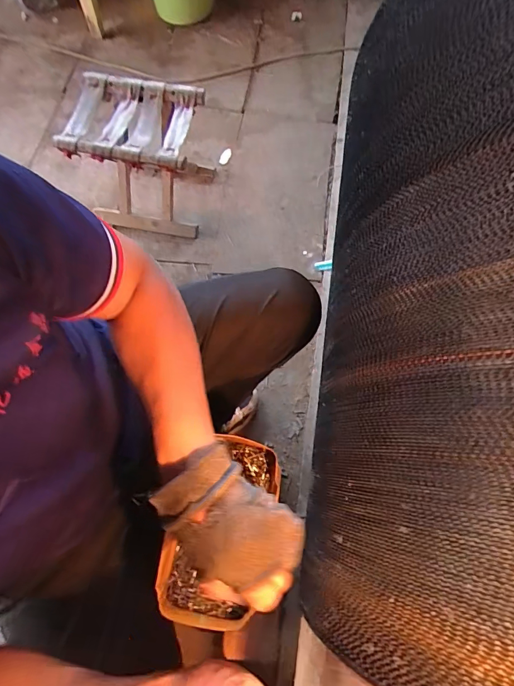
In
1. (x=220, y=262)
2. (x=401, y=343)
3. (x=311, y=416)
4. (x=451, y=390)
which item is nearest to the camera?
(x=451, y=390)

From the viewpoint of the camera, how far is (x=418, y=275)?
0.396 metres

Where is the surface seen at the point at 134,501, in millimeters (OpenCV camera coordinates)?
(-172, 221, 541)

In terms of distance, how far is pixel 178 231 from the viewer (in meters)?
1.074

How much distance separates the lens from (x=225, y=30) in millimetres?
1327

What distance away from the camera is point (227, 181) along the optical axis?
3.777 feet

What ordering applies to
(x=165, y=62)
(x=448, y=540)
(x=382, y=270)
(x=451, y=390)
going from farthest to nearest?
(x=165, y=62) > (x=382, y=270) > (x=451, y=390) > (x=448, y=540)

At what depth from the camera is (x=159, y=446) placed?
35.5 cm

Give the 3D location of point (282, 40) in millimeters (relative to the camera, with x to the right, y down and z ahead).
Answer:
(94, -1120, 1437)

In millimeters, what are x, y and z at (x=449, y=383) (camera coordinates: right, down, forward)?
(166, 35, 333)

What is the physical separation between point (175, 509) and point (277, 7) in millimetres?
1680

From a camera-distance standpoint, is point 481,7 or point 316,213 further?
point 316,213

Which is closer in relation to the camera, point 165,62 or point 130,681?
point 130,681

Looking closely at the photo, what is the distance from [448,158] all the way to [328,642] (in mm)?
498

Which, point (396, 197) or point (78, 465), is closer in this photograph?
point (78, 465)

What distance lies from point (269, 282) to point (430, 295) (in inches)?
11.59

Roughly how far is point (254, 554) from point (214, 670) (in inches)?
3.59

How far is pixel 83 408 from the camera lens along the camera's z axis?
36.3cm

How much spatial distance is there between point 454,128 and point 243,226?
2.434 feet

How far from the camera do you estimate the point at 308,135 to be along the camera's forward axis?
1213 millimetres

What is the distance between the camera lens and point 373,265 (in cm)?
45.7

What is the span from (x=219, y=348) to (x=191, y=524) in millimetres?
279

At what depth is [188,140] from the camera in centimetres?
121.8
